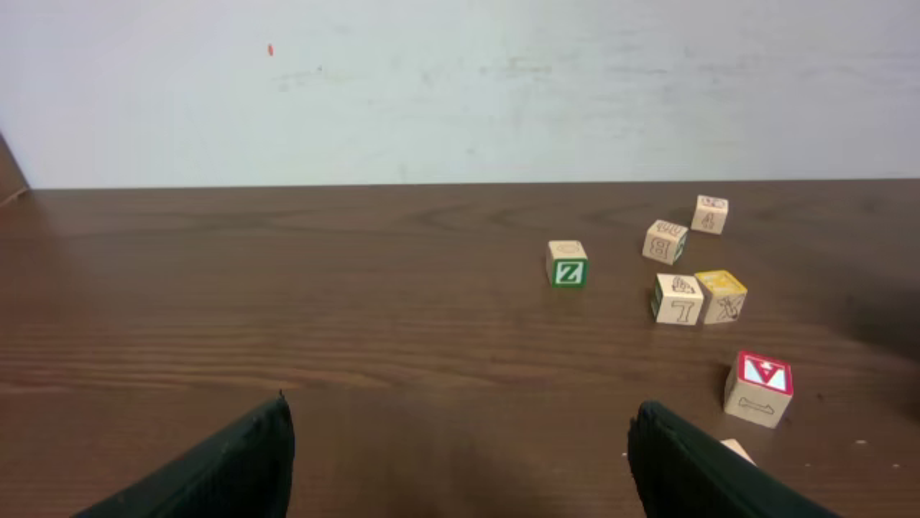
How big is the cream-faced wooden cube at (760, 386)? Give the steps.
True size: about 4.1 cm
Edges: (748, 419), (771, 358)
Size in pixels = sqrt((771 - 748)^2 + (419 - 358)^2) = 65 px
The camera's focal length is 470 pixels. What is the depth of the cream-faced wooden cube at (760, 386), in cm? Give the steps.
Distance from the camera = focal length * true size / size in pixels = 470 * 4.1 / 65 = 29.6 cm
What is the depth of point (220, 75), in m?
0.535
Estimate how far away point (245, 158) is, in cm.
58.7
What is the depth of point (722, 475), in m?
0.066
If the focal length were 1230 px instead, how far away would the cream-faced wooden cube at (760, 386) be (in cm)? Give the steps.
Distance from the camera = focal length * true size / size in pixels = 1230 * 4.1 / 65 = 77.6 cm
